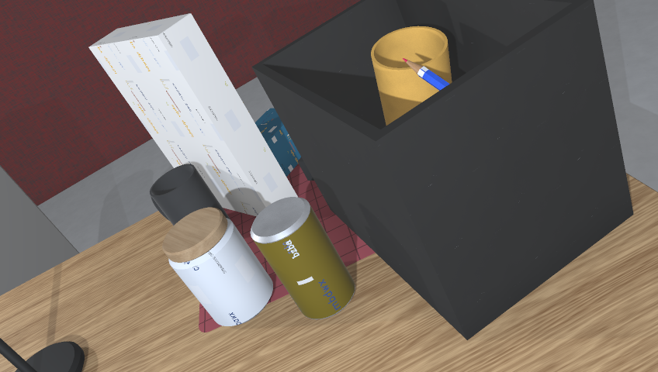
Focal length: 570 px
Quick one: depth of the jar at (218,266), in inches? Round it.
24 inches.
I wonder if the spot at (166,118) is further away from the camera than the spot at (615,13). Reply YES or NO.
NO.
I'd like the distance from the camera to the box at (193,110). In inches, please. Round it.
28 inches.
